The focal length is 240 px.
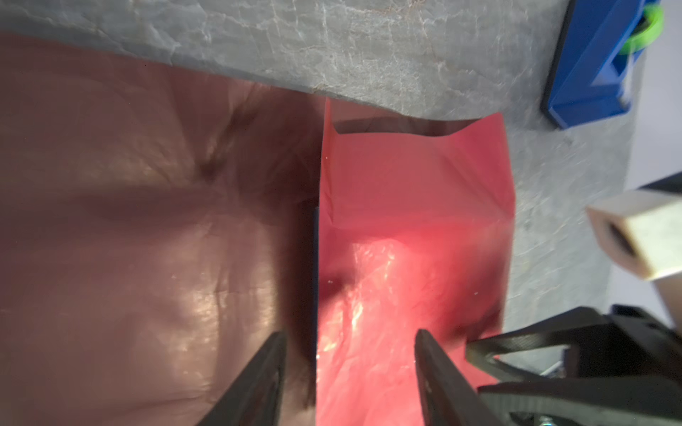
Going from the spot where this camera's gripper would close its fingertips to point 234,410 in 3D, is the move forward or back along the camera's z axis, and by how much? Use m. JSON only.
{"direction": "back", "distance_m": 0.035}

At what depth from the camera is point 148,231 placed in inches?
5.47

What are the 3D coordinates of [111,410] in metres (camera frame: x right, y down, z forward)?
(-0.137, 0.110, 0.140)

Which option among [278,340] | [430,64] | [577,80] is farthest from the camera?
[577,80]

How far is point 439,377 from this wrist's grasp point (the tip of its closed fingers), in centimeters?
3.8

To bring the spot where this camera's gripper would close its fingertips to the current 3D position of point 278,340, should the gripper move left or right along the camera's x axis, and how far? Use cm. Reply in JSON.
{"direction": "left", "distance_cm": 2.3}

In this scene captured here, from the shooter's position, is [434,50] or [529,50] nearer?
[434,50]

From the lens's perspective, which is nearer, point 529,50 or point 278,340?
point 278,340

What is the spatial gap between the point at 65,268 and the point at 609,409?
0.263m

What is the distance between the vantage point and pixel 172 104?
5.40 inches

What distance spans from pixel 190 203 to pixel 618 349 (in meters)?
0.261

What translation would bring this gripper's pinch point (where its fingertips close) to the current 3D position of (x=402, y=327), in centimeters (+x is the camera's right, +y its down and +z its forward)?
(3.7, 1.8, 5.7)

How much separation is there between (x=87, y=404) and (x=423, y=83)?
312 mm

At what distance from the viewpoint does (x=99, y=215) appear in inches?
5.06

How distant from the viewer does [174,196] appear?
0.468 feet

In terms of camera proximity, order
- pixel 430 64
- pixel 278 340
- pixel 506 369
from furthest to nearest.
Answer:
pixel 430 64 → pixel 506 369 → pixel 278 340

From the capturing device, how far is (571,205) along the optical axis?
0.379m

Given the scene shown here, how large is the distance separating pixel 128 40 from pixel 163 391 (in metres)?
0.192

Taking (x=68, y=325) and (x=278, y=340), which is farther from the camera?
(x=68, y=325)

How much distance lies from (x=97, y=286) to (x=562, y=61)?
0.489 metres

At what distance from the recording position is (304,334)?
192 mm

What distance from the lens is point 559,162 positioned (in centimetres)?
34.6

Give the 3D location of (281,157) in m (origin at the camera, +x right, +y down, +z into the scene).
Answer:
(-0.045, -0.034, 0.168)

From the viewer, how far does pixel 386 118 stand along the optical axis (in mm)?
204

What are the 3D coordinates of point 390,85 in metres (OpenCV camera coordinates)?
(0.038, -0.098, 0.202)

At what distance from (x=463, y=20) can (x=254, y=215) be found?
256mm

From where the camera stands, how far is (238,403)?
0.061 meters
